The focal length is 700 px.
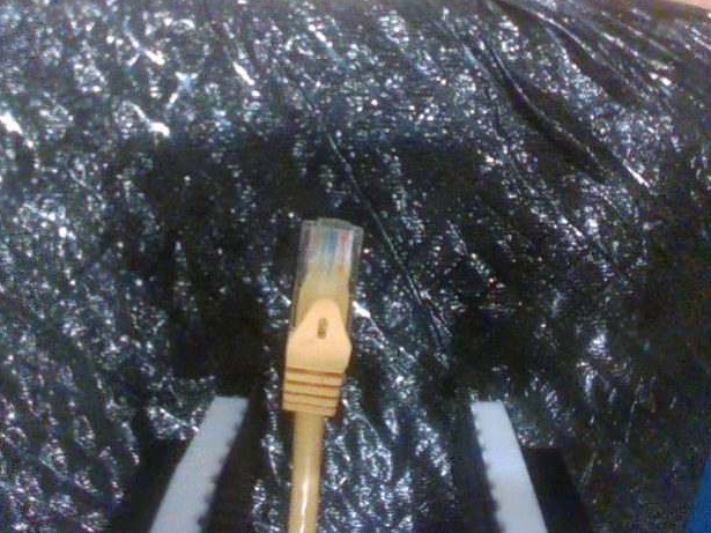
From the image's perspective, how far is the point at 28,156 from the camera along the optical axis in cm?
12.6

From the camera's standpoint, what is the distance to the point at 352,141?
0.429 ft

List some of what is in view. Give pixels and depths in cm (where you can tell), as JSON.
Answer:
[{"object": "clear plug", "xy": [326, 252]}, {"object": "cable", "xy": [318, 332]}, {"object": "black mat", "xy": [538, 217], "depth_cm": 13.9}]

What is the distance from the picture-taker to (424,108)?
0.13 meters

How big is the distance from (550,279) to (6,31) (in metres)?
0.11

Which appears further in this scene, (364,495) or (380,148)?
(364,495)

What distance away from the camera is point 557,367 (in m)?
0.15

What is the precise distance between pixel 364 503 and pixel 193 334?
0.05 metres

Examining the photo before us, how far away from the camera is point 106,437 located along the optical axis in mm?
144

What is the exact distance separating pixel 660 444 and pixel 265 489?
0.305 feet

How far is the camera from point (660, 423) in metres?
0.17

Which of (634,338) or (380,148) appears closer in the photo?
(380,148)

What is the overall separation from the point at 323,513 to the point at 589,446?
62 millimetres

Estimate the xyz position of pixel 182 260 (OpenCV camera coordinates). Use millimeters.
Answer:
(-33, -1, 134)

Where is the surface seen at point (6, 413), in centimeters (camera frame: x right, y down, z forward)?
(-6.9, 2.9, 14.0)

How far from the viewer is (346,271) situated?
0.13 meters

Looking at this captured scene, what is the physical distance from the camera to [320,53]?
12.6cm
